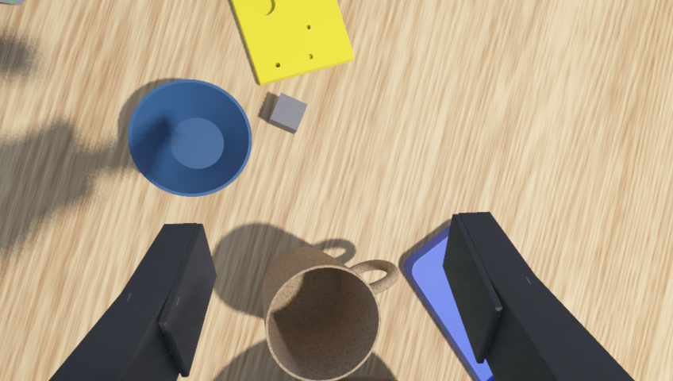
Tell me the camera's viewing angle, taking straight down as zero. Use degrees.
13 degrees

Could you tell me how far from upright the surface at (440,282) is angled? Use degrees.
90 degrees

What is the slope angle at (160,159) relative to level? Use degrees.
59 degrees

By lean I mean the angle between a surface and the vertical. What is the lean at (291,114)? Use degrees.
90 degrees

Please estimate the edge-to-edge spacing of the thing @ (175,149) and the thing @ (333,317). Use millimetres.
82 mm

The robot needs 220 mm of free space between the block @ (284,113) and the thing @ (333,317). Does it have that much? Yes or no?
no

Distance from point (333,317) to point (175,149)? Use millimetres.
220 mm

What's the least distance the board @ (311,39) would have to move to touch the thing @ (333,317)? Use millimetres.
163 mm

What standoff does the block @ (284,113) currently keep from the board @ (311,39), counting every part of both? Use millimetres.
16 mm

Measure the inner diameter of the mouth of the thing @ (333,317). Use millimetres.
83 mm

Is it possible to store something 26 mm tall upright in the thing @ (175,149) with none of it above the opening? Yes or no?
yes

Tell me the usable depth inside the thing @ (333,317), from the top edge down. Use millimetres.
109 mm

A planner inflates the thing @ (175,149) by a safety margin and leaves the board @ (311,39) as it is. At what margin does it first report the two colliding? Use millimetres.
45 mm

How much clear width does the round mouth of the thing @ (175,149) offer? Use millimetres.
93 mm

